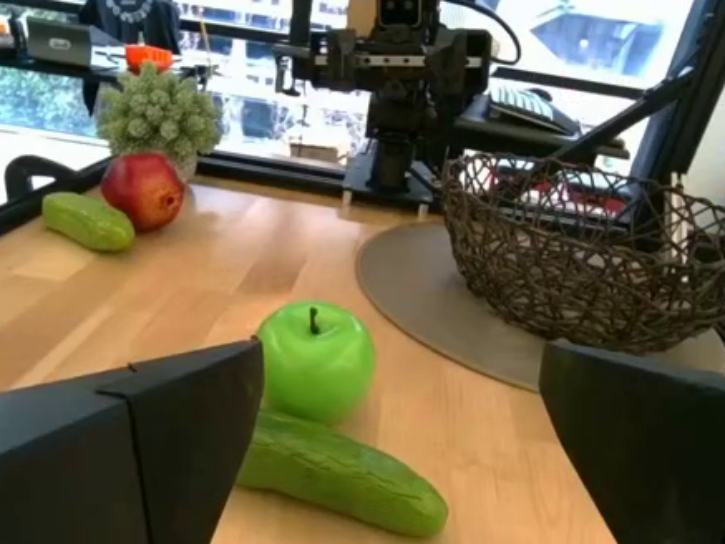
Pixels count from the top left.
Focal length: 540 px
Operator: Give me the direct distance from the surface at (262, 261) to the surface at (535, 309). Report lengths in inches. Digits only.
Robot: 10.6
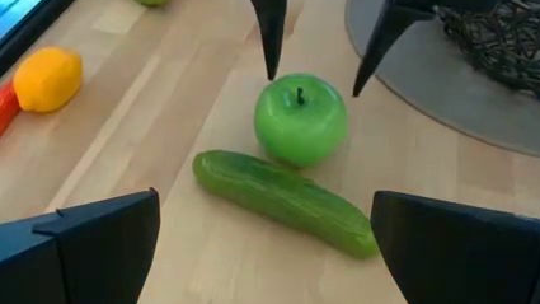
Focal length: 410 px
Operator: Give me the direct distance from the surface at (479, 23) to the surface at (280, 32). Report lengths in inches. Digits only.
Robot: 9.1
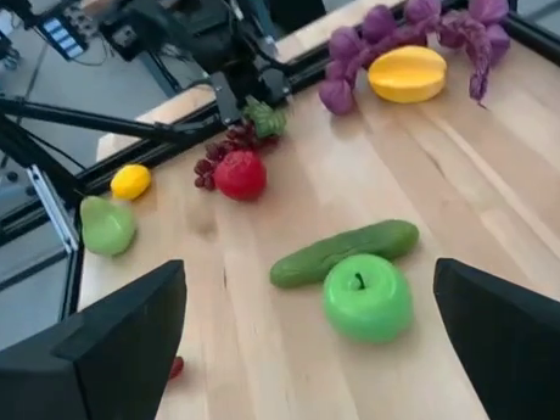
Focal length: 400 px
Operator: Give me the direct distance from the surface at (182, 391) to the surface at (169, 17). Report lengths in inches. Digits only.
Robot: 19.5
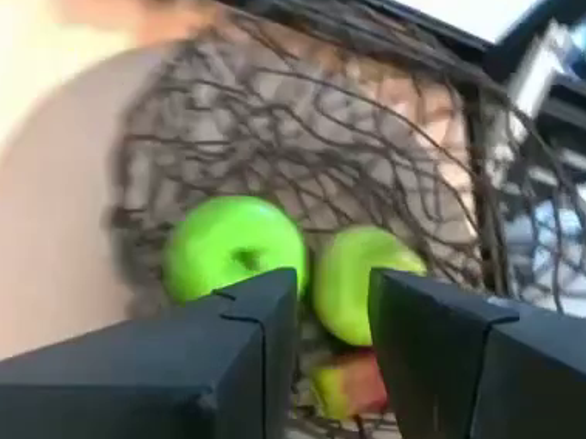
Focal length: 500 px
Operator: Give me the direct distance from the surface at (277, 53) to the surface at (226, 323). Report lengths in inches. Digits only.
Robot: 16.1
